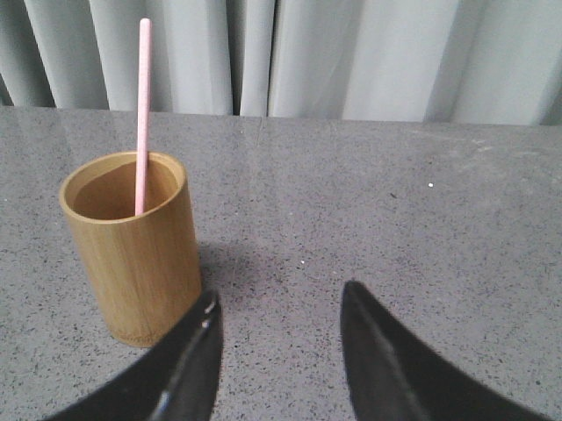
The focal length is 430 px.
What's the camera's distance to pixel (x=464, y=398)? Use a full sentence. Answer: From where the picture was taken, pixel (x=464, y=398) is about 6.4 cm away.
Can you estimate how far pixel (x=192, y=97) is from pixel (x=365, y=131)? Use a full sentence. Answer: The segment joining pixel (x=365, y=131) and pixel (x=192, y=97) has a length of 26.1 cm.
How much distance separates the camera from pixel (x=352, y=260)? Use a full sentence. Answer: The photo places pixel (x=352, y=260) at a depth of 41.4 cm.
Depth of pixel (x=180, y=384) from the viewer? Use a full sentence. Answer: The distance from the camera to pixel (x=180, y=384) comes out to 7.1 cm.
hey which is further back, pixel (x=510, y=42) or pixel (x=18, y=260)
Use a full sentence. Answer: In this photo, of pixel (x=510, y=42) and pixel (x=18, y=260), the more distant one is pixel (x=510, y=42).
